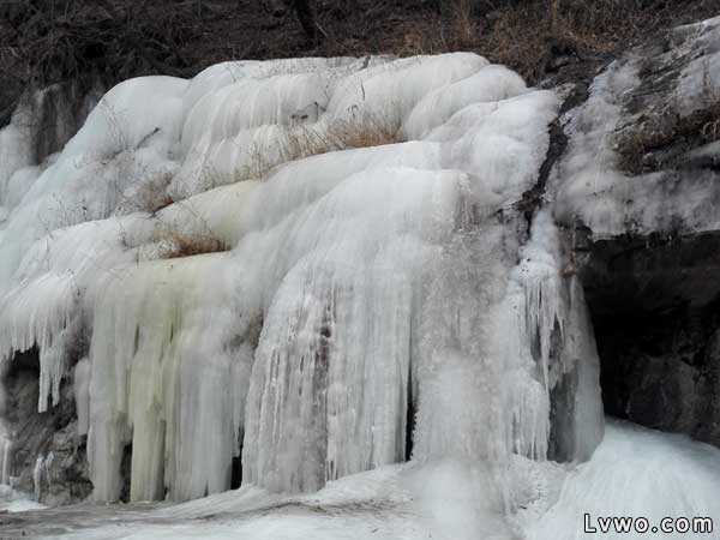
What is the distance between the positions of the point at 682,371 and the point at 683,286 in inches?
21.9

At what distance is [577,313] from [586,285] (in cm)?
19

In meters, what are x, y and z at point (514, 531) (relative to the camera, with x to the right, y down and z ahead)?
(0.71, 1.20, 4.10)

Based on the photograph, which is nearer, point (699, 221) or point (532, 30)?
point (699, 221)

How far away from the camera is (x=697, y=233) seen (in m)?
4.59

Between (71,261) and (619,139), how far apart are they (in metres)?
4.39

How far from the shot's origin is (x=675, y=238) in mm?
4664

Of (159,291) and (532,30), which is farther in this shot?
(532,30)

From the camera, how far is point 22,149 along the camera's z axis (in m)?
11.4

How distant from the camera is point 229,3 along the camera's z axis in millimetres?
13664

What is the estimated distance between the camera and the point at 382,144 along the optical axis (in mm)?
6793

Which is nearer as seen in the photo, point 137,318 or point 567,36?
point 137,318

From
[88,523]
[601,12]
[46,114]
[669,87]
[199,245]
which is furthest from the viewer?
[46,114]

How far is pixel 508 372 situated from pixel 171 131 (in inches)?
234

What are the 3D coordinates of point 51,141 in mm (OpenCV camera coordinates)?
(-3997, -1669, 11539)

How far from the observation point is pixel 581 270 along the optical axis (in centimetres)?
487

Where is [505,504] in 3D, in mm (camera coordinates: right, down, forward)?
(695, 1119, 4254)

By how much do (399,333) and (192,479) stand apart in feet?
5.35

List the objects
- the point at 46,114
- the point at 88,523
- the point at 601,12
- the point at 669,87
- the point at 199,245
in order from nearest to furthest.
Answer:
the point at 88,523 → the point at 669,87 → the point at 199,245 → the point at 601,12 → the point at 46,114

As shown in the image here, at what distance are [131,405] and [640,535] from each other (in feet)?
11.0

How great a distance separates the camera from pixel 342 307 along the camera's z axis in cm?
502

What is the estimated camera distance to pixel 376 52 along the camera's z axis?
391 inches

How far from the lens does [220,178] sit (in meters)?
7.81
